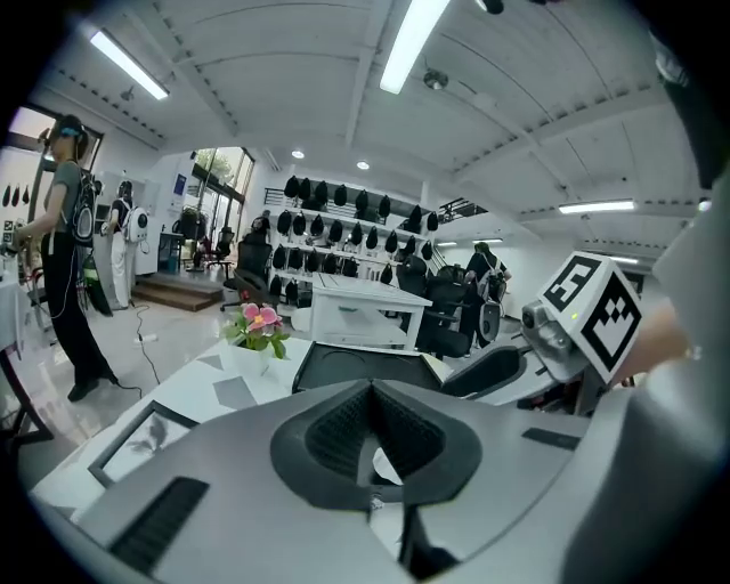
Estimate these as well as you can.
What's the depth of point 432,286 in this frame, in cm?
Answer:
164.4 centimeters
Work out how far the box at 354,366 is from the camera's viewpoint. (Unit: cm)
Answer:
30.4 centimeters
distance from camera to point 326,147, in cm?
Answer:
217.4 centimeters
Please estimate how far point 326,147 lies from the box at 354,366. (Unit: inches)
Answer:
122.8 inches
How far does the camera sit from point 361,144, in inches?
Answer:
86.7 inches
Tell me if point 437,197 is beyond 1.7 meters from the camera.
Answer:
yes
